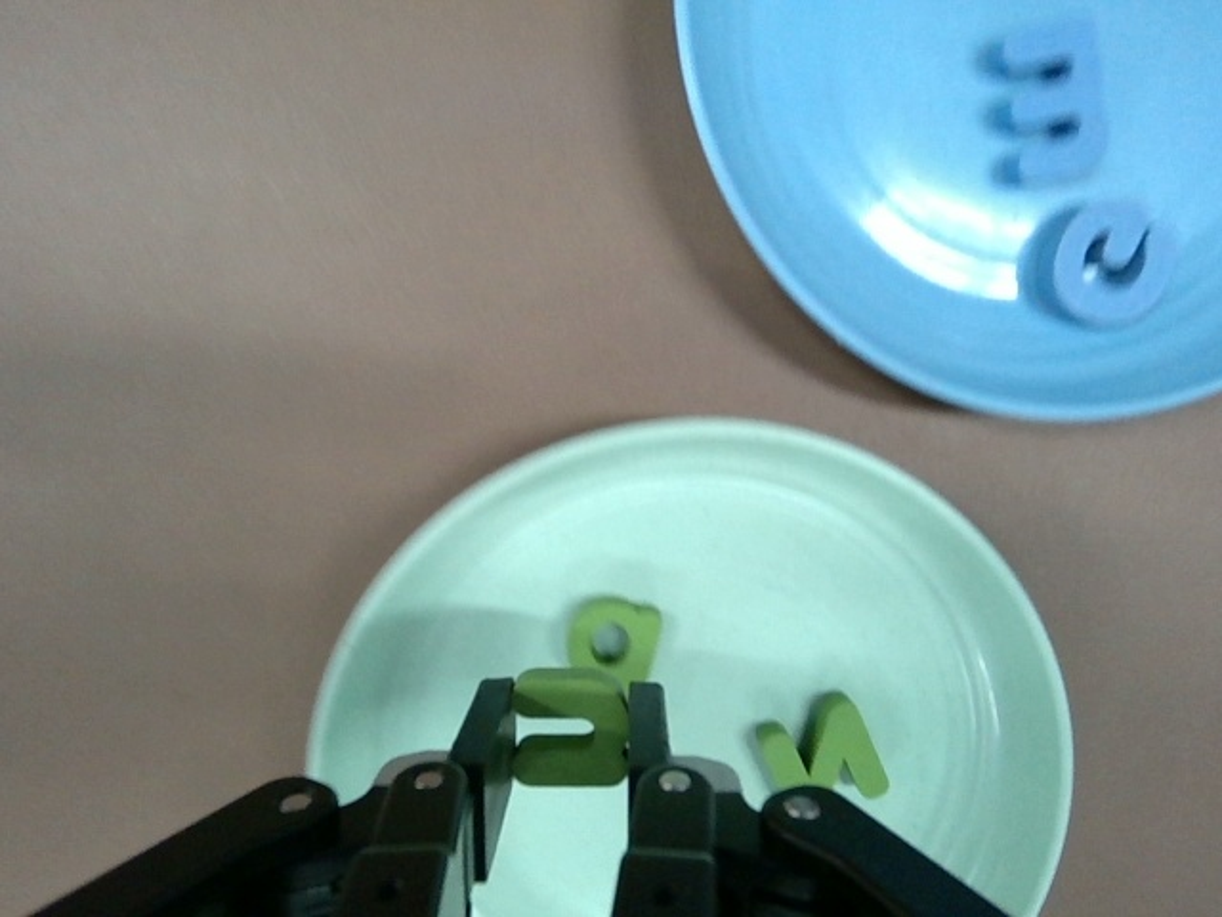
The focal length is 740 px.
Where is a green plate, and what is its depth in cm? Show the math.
Location: (808, 572)
Edge pixels: (376, 579), (1066, 699)
Size in the image = √((1066 - 376)² + (699 - 579)²) = 700 px
Real size ≈ 17.6 cm
Distance from the camera = focal length × real size / size in the image = 740 × 17.6 / 700 = 18.6 cm
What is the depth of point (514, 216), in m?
0.193
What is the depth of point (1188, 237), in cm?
19.4
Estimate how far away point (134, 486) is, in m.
0.200
